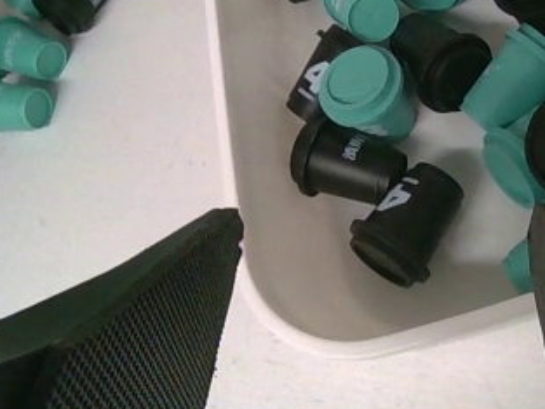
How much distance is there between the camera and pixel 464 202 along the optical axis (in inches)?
10.86

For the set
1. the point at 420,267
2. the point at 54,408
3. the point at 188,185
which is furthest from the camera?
the point at 188,185

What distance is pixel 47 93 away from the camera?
0.419 m

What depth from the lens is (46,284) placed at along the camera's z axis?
1.238ft

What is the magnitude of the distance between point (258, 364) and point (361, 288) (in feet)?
0.183

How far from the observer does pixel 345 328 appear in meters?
0.247

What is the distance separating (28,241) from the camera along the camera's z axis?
0.396 metres

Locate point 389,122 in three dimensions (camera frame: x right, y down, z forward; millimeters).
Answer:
(48, -34, 278)

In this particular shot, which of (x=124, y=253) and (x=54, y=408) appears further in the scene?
(x=124, y=253)

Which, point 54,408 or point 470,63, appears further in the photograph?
point 470,63

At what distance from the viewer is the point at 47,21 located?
456 mm

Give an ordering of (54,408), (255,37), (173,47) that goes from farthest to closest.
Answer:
(173,47), (255,37), (54,408)

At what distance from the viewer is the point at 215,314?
139 mm

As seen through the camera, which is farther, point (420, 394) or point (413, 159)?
point (413, 159)

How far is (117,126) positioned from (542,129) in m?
0.248

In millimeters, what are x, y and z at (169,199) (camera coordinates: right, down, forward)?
(-50, -3, 357)

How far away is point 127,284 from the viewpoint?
10.5 cm

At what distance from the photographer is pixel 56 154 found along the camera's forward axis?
0.410m

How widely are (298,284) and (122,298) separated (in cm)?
16.6

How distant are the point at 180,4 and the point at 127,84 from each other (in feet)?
0.183

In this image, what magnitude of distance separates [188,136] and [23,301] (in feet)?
0.395

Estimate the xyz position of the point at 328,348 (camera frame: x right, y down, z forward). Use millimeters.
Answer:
(18, 45, 219)

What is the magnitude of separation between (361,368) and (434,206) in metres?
0.072
